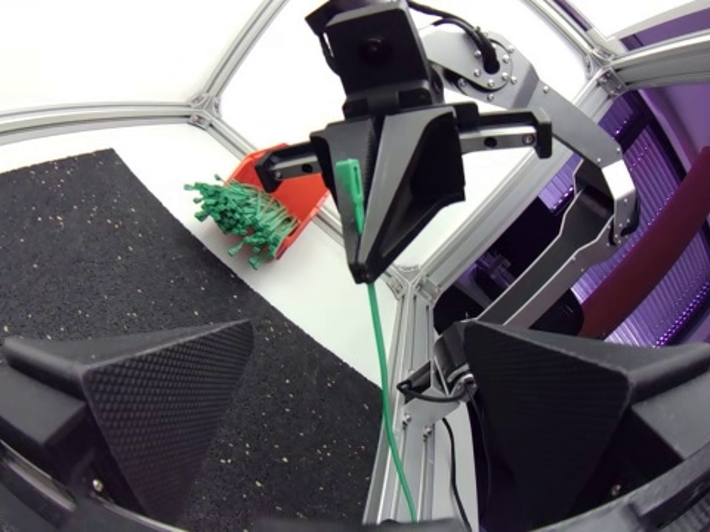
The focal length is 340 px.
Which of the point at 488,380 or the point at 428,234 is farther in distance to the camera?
the point at 428,234

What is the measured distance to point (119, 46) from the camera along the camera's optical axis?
38.2cm

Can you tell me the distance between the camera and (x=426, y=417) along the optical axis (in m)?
0.425

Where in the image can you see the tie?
[379, 348]

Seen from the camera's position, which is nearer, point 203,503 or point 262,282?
point 203,503

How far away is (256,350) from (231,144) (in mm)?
582

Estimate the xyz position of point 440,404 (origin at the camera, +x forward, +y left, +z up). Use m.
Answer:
(0.409, -0.111, -0.185)

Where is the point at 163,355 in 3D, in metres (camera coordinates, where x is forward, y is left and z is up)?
(0.060, 0.039, -0.019)

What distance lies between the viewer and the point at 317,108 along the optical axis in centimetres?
71.8

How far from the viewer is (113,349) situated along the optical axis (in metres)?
0.051

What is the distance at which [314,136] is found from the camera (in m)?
0.150

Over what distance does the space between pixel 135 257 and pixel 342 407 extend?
1.035 ft

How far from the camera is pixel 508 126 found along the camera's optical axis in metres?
0.145

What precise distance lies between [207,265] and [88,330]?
8.04 inches

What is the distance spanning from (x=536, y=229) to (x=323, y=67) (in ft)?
5.095

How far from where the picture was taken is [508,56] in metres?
0.211

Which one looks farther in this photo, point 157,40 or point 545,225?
point 545,225

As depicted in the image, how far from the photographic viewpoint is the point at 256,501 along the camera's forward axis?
23.9cm
